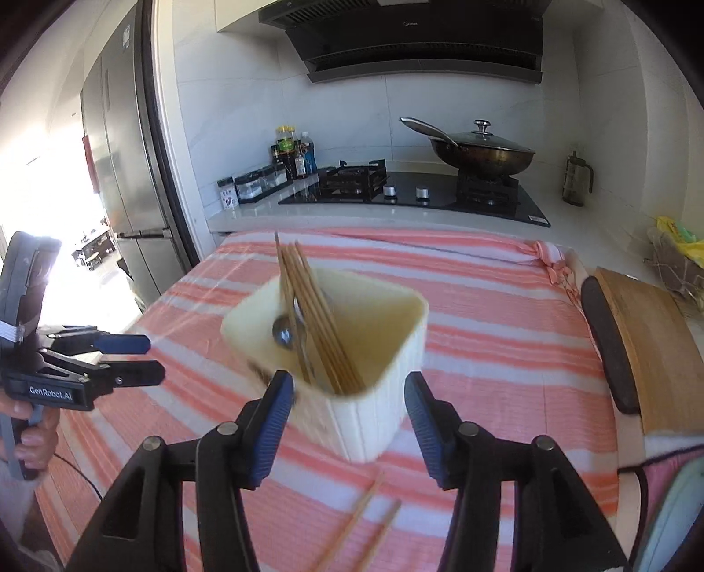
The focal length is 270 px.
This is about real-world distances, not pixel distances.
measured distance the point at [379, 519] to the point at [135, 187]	124.5 cm
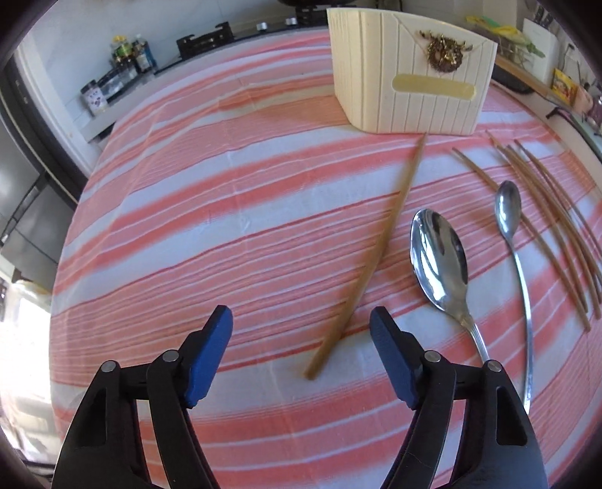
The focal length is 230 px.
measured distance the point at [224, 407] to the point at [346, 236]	12.8 cm
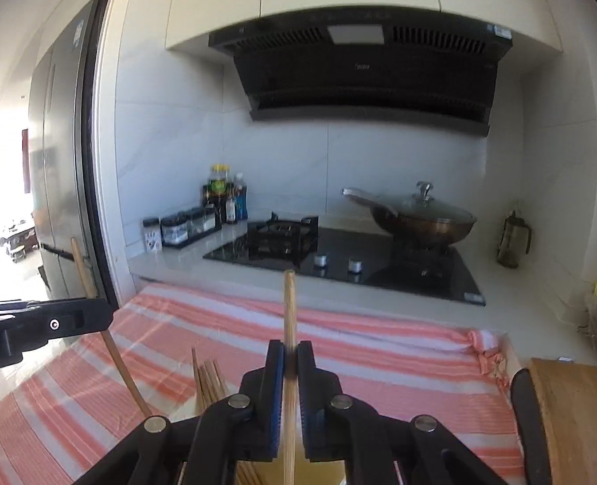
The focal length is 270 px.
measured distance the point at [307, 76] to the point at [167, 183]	60.6 cm
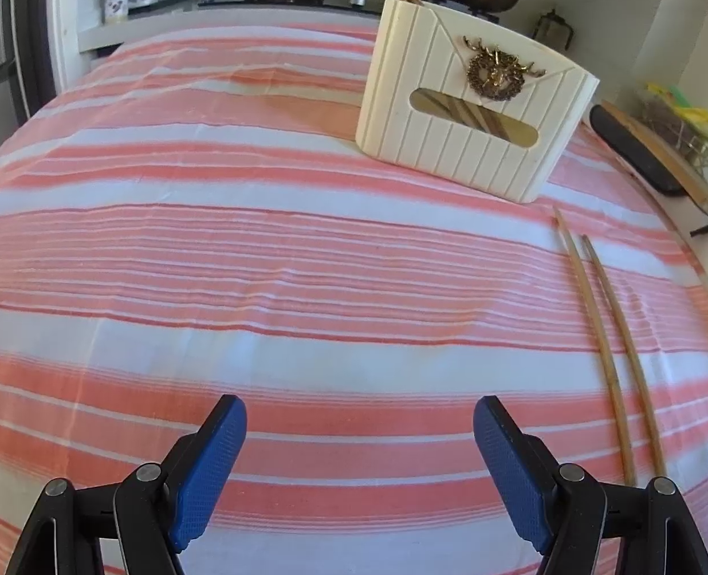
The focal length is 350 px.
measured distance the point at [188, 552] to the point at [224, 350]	8.3 cm
